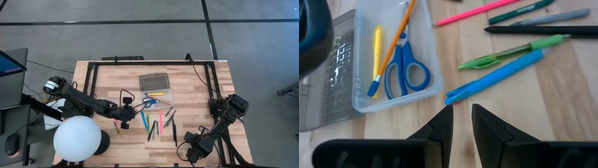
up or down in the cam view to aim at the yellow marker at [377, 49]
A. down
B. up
B.
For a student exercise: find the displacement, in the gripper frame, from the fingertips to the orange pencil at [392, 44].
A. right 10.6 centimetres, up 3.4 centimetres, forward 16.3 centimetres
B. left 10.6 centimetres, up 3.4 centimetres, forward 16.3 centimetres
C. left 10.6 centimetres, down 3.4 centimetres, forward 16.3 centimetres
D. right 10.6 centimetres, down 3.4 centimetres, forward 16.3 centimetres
B.
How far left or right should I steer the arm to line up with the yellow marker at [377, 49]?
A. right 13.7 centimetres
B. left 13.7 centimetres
B.
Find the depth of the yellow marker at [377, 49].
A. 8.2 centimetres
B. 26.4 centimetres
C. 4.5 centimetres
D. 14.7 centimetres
B.
